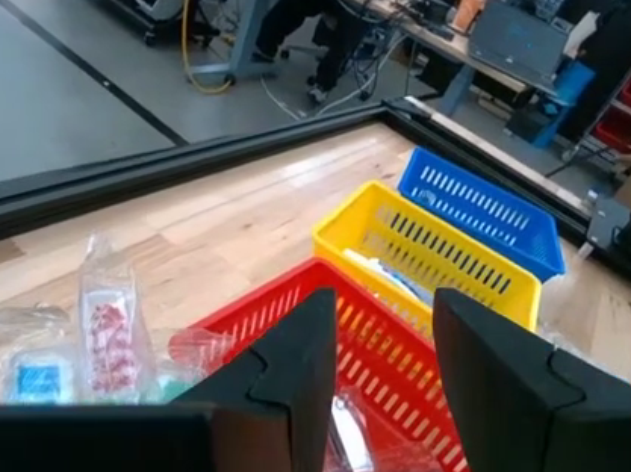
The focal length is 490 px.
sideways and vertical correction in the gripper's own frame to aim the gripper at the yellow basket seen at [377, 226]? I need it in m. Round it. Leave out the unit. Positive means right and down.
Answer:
0.02, 0.08
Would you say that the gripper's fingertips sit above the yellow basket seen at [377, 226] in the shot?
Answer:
no
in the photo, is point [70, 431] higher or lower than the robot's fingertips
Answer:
lower
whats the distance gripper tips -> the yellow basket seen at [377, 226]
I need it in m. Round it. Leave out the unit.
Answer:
0.29
